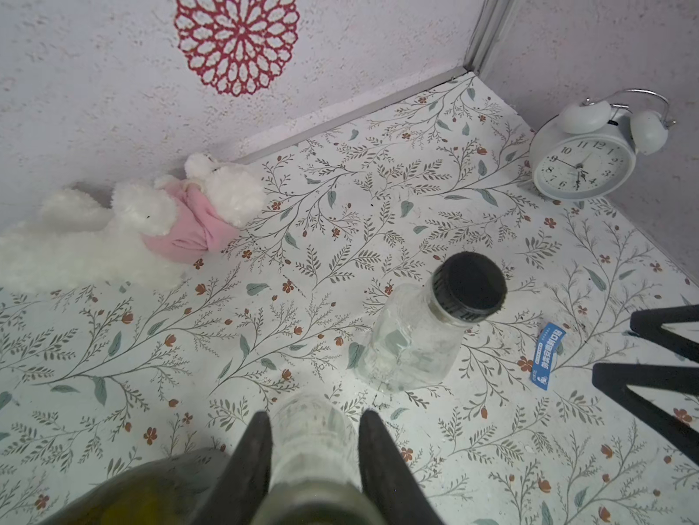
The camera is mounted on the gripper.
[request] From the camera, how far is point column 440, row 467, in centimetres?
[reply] 33.2
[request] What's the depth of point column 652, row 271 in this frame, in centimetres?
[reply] 43.7
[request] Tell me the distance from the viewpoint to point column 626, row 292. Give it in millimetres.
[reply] 423
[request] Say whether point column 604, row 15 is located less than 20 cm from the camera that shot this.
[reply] No.
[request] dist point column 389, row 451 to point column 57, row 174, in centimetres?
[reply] 55.0
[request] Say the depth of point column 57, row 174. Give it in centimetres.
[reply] 37.8
